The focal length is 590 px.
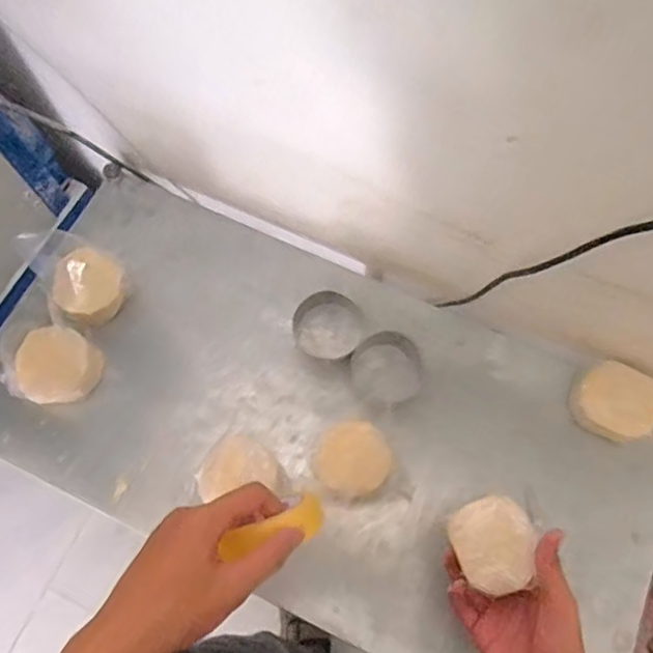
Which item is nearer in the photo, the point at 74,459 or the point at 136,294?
the point at 74,459

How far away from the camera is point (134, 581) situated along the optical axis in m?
0.380

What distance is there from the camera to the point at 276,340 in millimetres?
728

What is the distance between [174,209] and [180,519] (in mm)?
495

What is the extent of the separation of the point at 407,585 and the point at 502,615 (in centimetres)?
12.3

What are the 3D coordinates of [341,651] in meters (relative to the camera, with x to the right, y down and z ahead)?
(0.031, 0.673, 1.215)

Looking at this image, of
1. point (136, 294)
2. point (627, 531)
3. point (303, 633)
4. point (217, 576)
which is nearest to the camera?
point (217, 576)

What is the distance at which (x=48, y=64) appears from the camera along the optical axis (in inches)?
26.08

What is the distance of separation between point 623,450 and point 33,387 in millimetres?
665

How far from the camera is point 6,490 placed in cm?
142.7

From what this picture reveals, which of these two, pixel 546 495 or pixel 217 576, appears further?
pixel 546 495

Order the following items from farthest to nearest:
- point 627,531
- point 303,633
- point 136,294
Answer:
point 303,633
point 136,294
point 627,531

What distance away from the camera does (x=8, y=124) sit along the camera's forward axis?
722mm

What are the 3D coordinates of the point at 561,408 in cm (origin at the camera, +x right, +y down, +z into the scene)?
(27.4, 9.6, 68.5)

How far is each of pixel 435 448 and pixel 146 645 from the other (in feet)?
1.335

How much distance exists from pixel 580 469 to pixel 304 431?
317 millimetres

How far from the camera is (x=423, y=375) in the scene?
71.0 cm

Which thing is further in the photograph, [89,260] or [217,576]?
[89,260]

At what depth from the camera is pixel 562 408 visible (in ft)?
2.247

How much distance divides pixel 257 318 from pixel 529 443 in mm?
358

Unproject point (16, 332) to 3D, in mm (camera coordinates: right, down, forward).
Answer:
(-350, 6, 662)

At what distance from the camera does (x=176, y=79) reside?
2.150ft

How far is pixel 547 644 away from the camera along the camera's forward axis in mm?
480
